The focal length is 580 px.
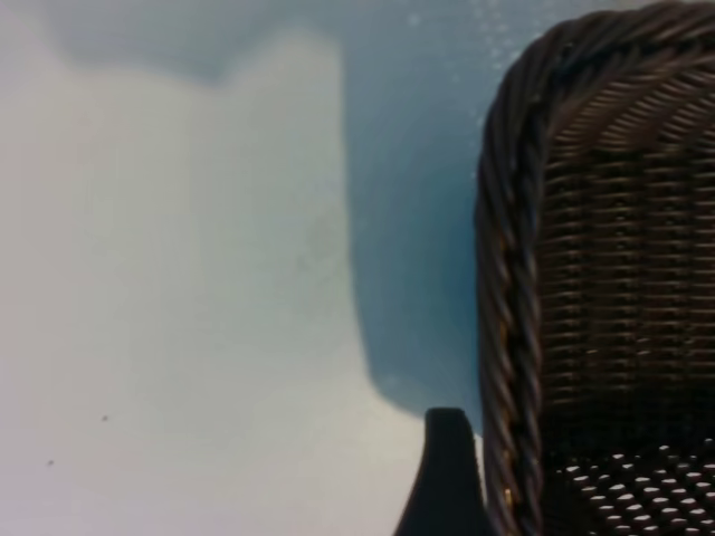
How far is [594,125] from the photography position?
156 millimetres

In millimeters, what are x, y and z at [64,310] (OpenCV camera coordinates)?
(-85, 16, 164)

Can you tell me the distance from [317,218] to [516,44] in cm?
8.0

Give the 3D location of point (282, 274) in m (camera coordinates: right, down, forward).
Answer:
(-0.025, 0.006, 0.174)

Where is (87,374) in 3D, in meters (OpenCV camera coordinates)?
(-0.080, 0.035, 0.168)

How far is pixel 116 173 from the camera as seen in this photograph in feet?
0.528

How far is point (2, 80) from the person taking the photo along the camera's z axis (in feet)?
0.499

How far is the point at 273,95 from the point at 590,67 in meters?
0.088

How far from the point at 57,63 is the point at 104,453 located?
11.2cm

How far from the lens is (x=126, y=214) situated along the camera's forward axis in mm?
163

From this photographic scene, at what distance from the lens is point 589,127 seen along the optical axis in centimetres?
15.7

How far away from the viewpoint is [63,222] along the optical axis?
160 mm

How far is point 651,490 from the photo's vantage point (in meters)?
0.188

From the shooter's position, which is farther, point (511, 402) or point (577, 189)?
point (577, 189)

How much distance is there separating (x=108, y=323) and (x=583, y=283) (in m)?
0.144

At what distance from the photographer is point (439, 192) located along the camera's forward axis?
180 millimetres

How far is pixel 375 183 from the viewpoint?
17.5cm

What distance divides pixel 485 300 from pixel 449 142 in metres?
0.072

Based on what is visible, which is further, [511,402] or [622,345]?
[622,345]

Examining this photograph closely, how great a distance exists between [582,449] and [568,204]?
0.268 feet
